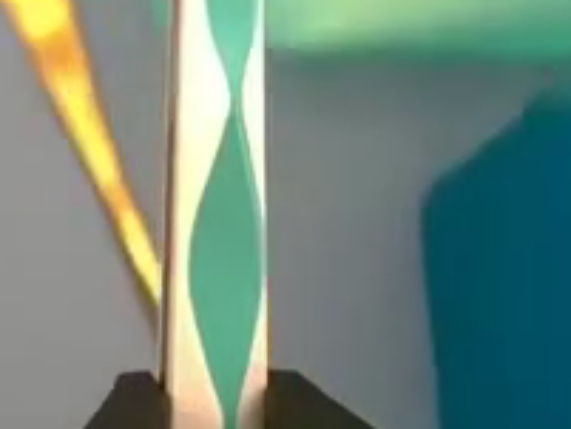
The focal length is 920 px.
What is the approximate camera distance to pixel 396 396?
227 millimetres

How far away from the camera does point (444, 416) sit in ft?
0.743

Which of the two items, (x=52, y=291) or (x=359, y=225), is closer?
(x=52, y=291)

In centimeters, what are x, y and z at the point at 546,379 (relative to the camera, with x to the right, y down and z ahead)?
(5.0, 3.2, 19.0)

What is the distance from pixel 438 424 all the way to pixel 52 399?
3.69 inches

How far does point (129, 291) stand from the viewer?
0.680 ft

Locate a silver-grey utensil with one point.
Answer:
(220, 69)

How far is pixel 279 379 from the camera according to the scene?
10.5cm

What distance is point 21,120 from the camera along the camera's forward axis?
0.668 ft

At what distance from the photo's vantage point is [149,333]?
206 millimetres

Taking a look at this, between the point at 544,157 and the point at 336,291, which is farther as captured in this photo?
the point at 336,291

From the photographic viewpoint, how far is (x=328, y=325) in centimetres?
22.4

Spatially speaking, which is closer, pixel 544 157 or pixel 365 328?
pixel 544 157

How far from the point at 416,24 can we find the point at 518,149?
0.062 metres

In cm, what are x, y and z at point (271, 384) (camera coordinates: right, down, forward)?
(-0.2, 1.9, 10.2)

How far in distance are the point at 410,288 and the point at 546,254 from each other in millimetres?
50

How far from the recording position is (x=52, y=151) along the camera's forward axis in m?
0.206

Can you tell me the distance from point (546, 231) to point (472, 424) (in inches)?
2.04
